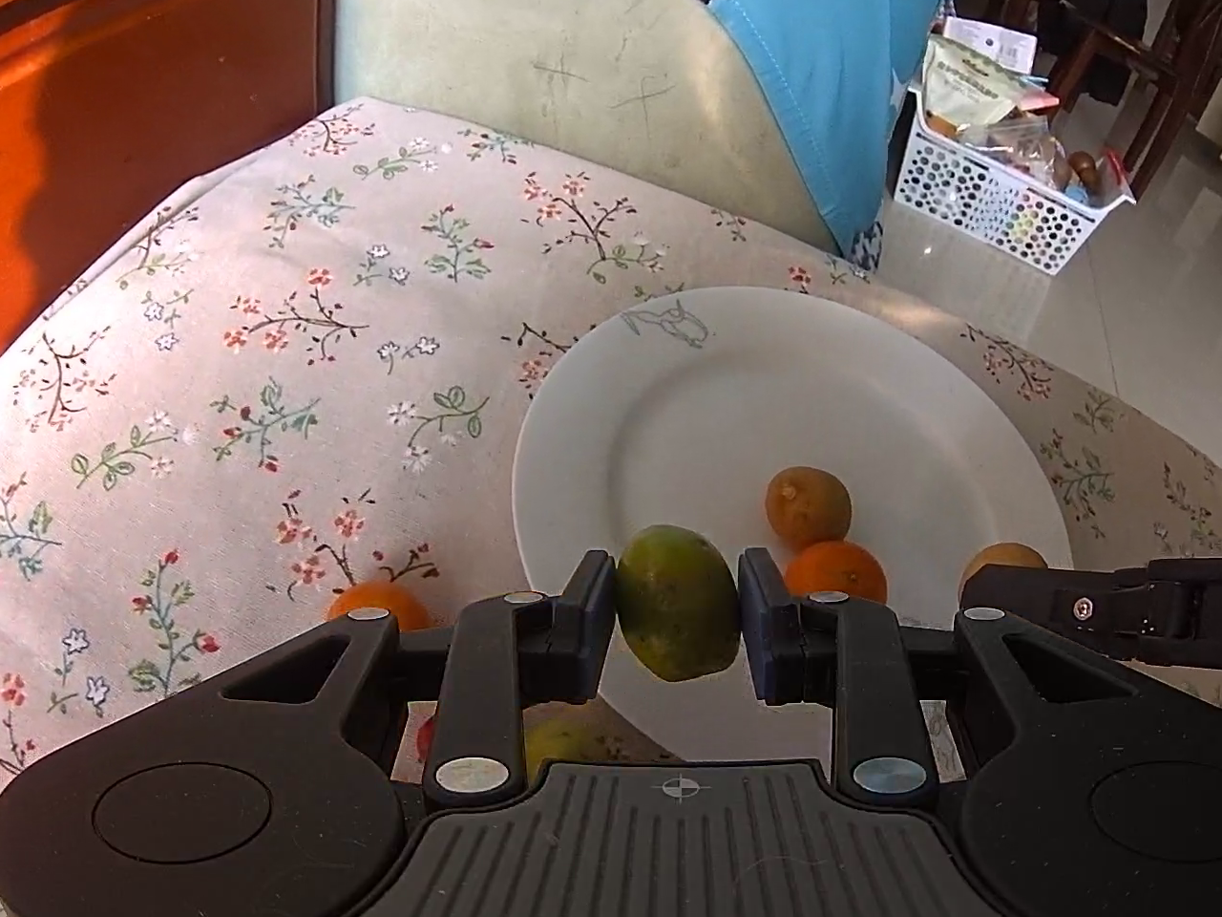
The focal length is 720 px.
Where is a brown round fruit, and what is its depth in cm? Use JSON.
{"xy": [806, 501], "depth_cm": 21.9}
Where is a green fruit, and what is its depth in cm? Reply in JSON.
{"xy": [679, 608], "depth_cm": 12.9}
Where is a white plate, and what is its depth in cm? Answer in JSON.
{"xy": [668, 418], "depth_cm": 25.7}
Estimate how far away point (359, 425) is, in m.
0.232
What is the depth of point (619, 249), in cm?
32.4
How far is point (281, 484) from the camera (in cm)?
20.9
